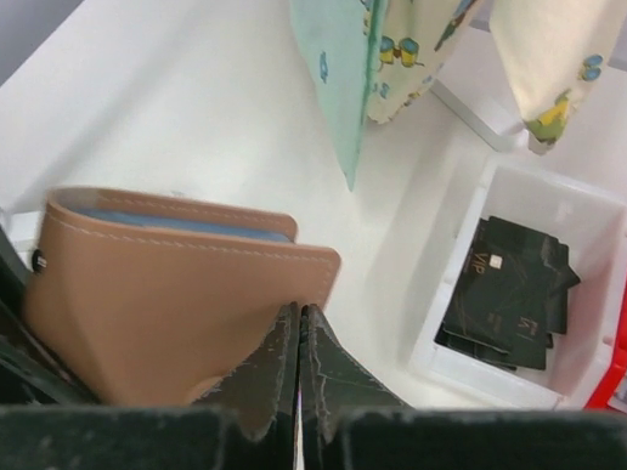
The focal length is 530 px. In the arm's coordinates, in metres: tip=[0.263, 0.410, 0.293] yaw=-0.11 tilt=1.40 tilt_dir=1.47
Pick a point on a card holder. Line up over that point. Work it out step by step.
Card holder: pixel (154, 300)
Where the gripper would land: (299, 313)
Gap right in the image ≈ -0.033 m
Gap up in the image ≈ -0.007 m (measured in the arm's xy plane; from this camera angle, the point appears above the landing spot)
Image right, in the arm's axes = (cos(yaw), sin(yaw)) = (cos(-0.11), sin(-0.11)) = (0.994, -0.110)
Image up, in the arm's axes = (-sin(yaw), cos(yaw)) = (0.110, 0.994)
Move = gap right * image right + gap up * image up = -0.033 * (0.994, -0.110) + (-0.007) * (0.110, 0.994) = (-0.034, -0.003) m
Target = tip + move = (0.263, 0.410) + (-0.034, -0.003) = (0.229, 0.407) m
Length of the move = sqrt((-0.034)^2 + (-0.003)^2) = 0.034 m
Already lined up (within 0.02 m)? 0.034 >= 0.02, so no
